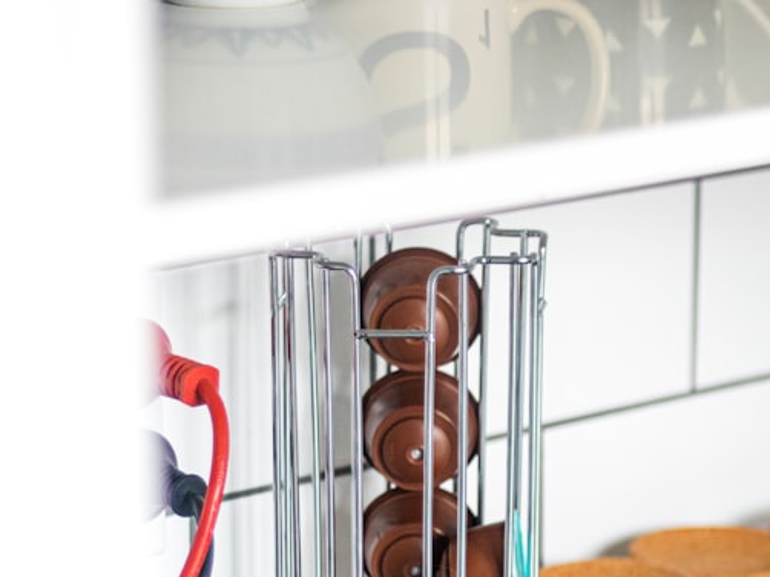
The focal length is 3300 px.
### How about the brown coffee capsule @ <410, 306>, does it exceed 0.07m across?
Nope

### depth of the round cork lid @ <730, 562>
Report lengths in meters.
1.57m

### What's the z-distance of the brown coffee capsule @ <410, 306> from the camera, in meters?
1.35m

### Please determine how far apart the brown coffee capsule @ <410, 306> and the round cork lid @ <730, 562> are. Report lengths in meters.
0.28m

